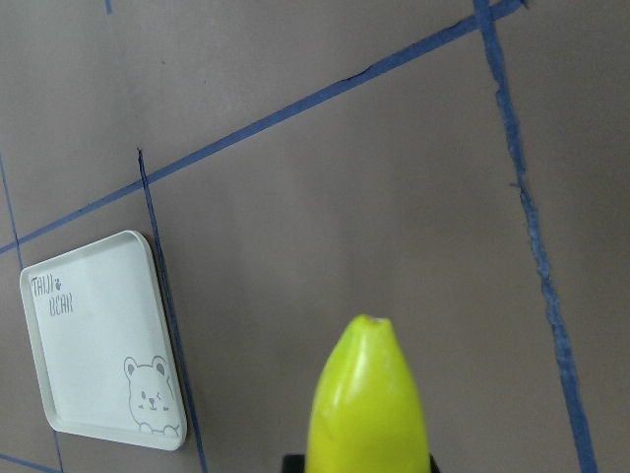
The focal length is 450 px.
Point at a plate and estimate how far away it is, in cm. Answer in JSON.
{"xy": [93, 301], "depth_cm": 63.6}
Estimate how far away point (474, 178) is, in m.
0.310
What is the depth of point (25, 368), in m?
0.814
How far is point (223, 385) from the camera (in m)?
0.491
